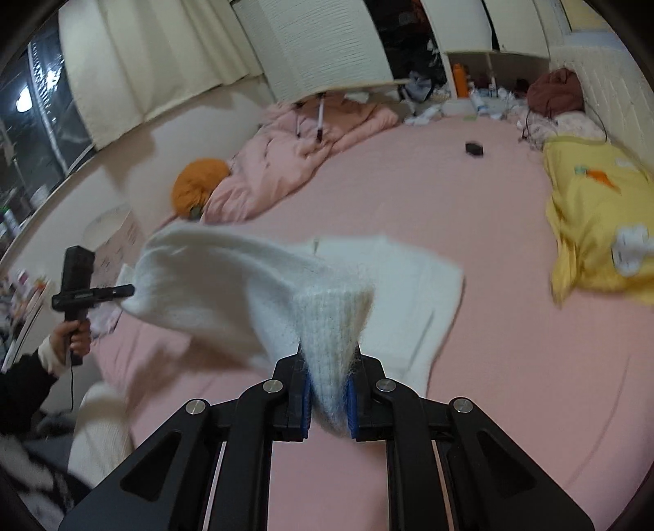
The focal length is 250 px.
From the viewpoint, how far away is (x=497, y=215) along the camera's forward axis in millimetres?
431

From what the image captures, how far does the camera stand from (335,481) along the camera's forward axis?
0.688 ft

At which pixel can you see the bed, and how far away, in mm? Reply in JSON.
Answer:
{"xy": [491, 347], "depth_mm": 266}

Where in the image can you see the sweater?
(229, 286)

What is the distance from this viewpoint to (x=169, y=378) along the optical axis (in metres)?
0.41

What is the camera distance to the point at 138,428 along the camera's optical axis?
0.33 m

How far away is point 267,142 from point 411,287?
1.00 metres

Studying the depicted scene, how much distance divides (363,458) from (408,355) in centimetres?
14.2

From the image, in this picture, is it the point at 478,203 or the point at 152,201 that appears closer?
the point at 478,203

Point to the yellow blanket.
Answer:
(593,229)

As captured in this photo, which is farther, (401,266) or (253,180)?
(253,180)

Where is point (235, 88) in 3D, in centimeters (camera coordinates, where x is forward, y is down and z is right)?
(131.0, -128.2, -62.2)

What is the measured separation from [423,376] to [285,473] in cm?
20.7

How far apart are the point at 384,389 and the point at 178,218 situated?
1359 mm

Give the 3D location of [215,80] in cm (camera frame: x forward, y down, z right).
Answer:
(111.9, -121.7, -69.2)

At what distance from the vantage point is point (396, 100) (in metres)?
1.15

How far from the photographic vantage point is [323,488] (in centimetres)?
20.6

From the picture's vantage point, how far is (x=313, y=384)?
0.293 feet

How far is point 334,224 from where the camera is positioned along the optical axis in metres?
0.60

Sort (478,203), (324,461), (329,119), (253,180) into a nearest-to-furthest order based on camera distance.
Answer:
(324,461)
(478,203)
(253,180)
(329,119)
